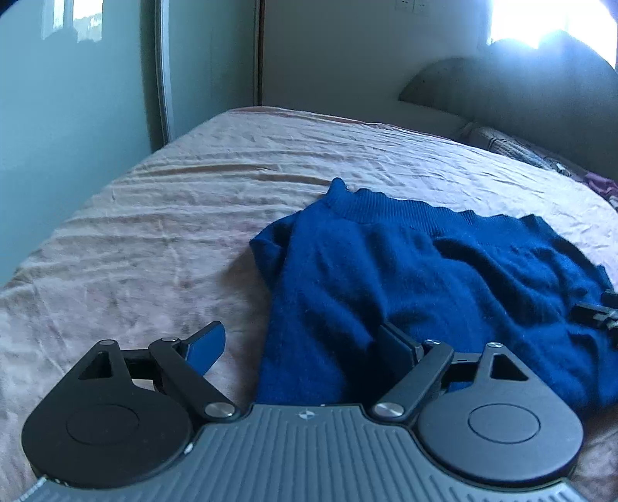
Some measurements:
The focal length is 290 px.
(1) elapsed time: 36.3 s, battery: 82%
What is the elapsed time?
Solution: The elapsed time is 36.3 s.
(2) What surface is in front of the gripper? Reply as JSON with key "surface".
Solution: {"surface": "bed"}
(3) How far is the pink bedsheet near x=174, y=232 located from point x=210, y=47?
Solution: 100.7cm
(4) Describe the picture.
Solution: A dark robotic gripper is in front of a blue garment lying on a bed with a wrinkled, pale sheet, in a room with a bright window.
